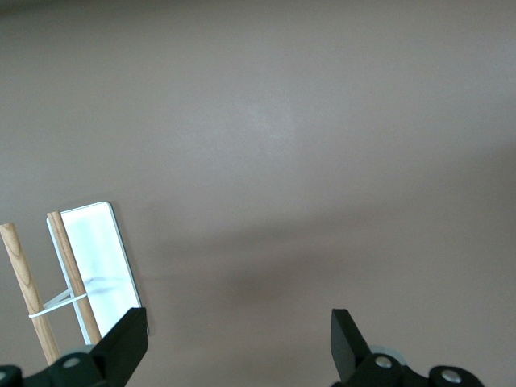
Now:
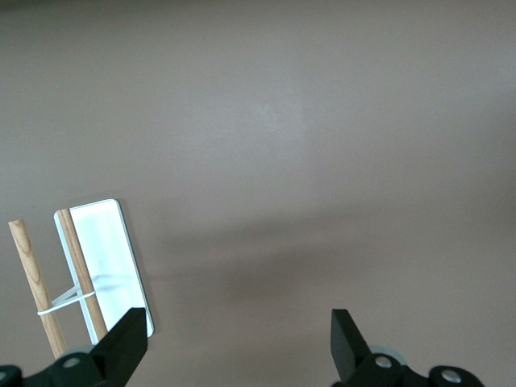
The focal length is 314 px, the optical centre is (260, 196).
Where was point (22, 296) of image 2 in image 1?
[16, 300]
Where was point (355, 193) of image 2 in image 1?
[346, 191]
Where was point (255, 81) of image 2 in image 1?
[243, 81]
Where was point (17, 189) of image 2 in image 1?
[9, 194]
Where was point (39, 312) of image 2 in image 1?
[31, 315]
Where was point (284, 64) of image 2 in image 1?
[272, 64]
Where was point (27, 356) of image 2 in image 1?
[22, 361]
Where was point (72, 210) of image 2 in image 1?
[63, 213]
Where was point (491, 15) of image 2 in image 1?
[476, 12]
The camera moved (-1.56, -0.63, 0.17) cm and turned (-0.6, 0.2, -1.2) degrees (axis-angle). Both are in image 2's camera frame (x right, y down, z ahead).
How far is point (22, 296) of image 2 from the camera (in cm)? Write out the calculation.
Same point in image 1: (16, 300)
Lens distortion: small
Without the rotation = (16, 300) rotated by (0.6, -0.2, 1.2) degrees = (13, 292)
Parallax in x = 13 - 22 = -9 px, too small to triangulate
Estimated depth ≈ 52.6 cm
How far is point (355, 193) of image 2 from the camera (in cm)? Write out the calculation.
Same point in image 1: (346, 191)
Lens distortion: small
Without the rotation = (346, 191) rotated by (0.6, -0.2, 1.2) degrees = (345, 190)
Parallax in x = 345 - 355 = -10 px
Pixels from centre = 345 - 260 = 85 px
Depth = (focal length * move right - pixels from centre * move ahead) / parallax = (314 * (-1.56) - 85 * 0.17) / (-10) = (-489.84 - 14.45) / (-10) = -504.29 / (-10) = 50.4 cm
